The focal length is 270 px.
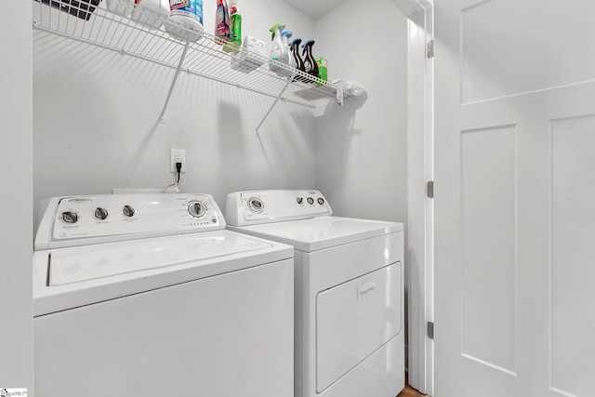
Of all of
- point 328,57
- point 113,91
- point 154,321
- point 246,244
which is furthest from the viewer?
point 328,57

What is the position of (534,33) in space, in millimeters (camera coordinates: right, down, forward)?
(1055, -733, 1198)

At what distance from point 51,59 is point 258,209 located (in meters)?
1.16

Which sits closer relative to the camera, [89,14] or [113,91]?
[89,14]

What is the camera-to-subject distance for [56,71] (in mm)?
1192

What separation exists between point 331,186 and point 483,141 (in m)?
1.12

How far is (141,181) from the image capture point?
4.68ft

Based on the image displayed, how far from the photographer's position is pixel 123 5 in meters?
1.03

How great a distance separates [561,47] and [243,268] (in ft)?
5.15

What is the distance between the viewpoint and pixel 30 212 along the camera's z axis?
439mm

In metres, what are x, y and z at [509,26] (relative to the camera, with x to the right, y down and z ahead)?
(0.99, -0.81, 1.26)

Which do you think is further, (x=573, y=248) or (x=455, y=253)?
(x=455, y=253)

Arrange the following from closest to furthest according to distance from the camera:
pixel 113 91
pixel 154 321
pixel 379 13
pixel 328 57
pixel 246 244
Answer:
1. pixel 154 321
2. pixel 246 244
3. pixel 113 91
4. pixel 379 13
5. pixel 328 57

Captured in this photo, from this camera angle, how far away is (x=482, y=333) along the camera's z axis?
1.36m

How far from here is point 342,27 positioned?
212 centimetres

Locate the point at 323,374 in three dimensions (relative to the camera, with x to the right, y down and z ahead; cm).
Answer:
(10, 70, 107)

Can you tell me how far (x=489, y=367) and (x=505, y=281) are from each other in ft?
1.46

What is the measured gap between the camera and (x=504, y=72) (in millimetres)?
1274

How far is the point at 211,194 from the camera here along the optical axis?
1.68 meters

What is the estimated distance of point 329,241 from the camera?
1109mm

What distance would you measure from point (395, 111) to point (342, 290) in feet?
4.12

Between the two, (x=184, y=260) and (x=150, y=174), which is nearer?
(x=184, y=260)

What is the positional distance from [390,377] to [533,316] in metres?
0.74
